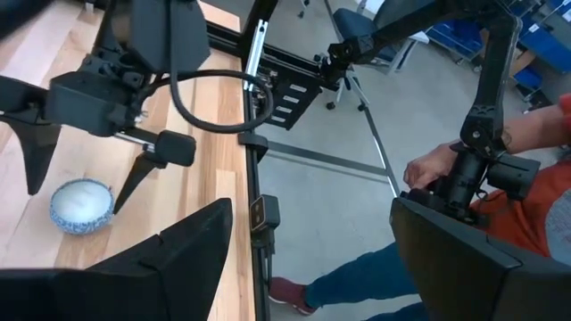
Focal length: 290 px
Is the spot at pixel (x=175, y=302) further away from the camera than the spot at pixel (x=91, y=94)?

no

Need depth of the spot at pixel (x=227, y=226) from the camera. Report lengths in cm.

10.1 centimetres

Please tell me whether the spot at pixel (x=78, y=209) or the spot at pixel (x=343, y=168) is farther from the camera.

the spot at pixel (x=343, y=168)

